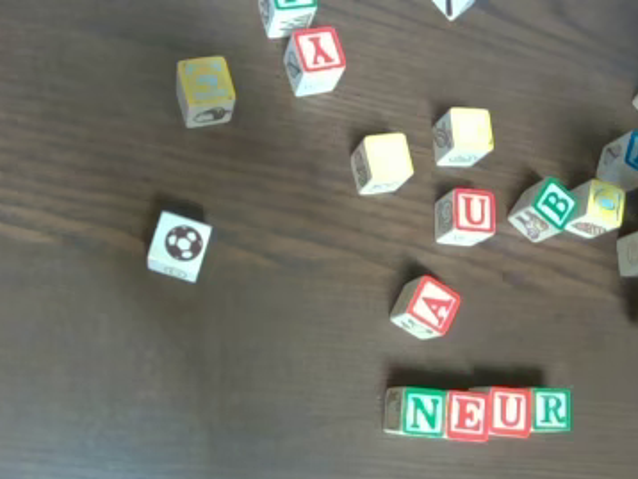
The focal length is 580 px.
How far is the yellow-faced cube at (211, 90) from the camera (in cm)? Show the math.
True size ~ 3.4 cm
Edges: (179, 95), (234, 87)
Size in the image = sqrt((234 - 179)**2 + (95 - 87)**2) = 56 px
Depth = focal length * true size / size in the image = 580 * 3.4 / 56 = 35.2 cm
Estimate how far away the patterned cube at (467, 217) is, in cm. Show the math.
True size ~ 3.9 cm
Edges: (435, 217), (494, 217)
Size in the image = 494 - 435 = 59 px
Depth = focal length * true size / size in the image = 580 * 3.9 / 59 = 38.3 cm
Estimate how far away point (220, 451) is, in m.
0.355
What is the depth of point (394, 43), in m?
0.427
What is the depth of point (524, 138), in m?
0.443
